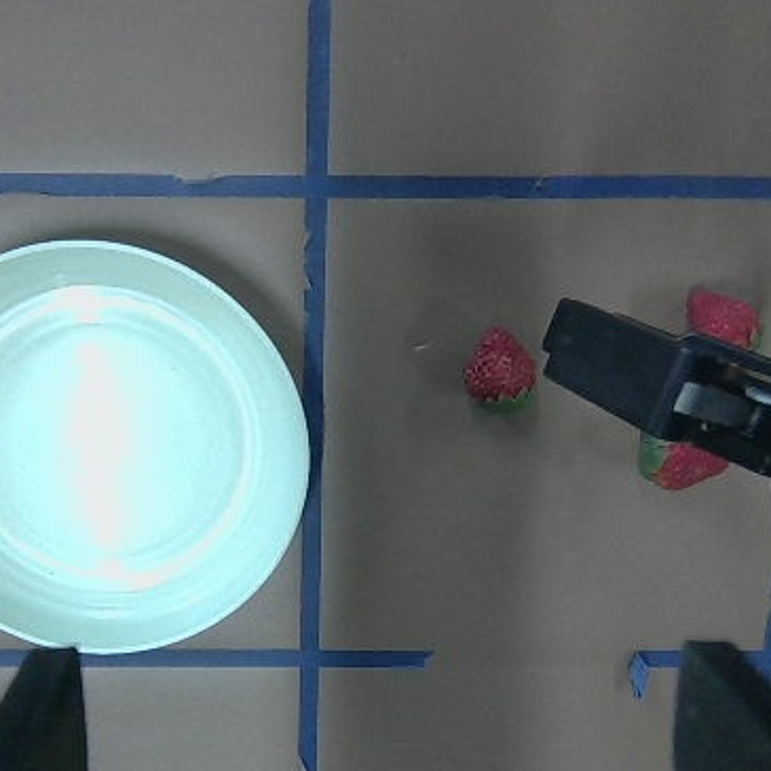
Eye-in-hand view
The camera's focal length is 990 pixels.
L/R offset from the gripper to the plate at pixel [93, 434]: Left 4.7 inches
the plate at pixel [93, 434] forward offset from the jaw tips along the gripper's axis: 12.1 inches
